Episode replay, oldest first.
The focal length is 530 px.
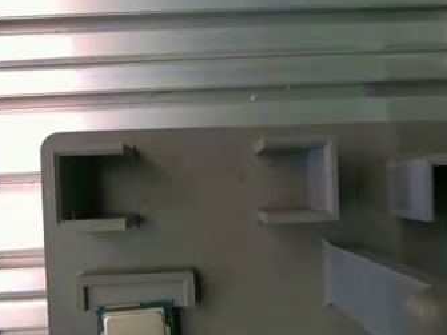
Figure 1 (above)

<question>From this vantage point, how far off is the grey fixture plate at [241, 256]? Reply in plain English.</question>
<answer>The grey fixture plate at [241, 256] is at a depth of 0.268 m.</answer>
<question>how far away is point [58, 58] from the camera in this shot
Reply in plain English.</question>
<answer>In camera coordinates, point [58, 58] has a depth of 0.275 m.</answer>
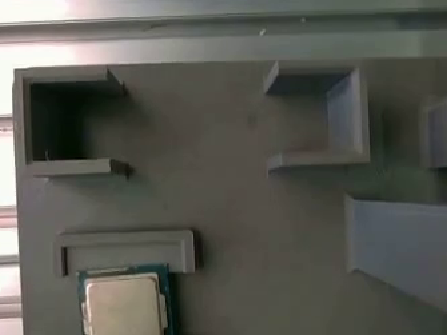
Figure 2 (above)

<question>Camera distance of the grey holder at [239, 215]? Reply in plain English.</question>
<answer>The depth of the grey holder at [239, 215] is 0.228 m.</answer>
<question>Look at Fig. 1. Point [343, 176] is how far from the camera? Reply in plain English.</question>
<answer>Point [343, 176] sits 0.273 m from the camera.</answer>
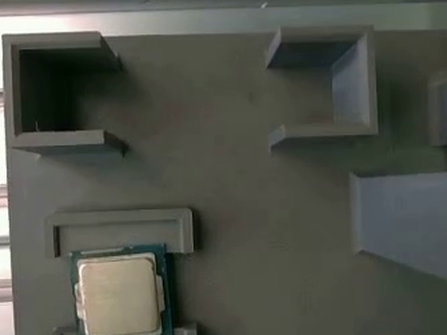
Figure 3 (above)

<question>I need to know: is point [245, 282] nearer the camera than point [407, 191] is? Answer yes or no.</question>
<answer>No.</answer>
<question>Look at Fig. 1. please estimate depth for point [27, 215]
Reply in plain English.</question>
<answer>In camera coordinates, point [27, 215] has a depth of 0.271 m.</answer>
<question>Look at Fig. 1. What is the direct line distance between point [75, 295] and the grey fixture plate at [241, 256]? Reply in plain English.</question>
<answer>The segment joining point [75, 295] and the grey fixture plate at [241, 256] has a length of 0.086 m.</answer>
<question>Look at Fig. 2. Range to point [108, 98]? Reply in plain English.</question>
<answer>In camera coordinates, point [108, 98] has a depth of 0.228 m.</answer>
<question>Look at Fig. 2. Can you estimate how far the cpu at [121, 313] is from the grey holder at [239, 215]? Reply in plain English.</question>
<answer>In the real scene, the grey holder at [239, 215] and the cpu at [121, 313] are separated by 0.064 m, point to point.</answer>
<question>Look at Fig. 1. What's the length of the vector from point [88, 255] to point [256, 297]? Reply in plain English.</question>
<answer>distance from point [88, 255] to point [256, 297] is roughly 0.088 m</answer>
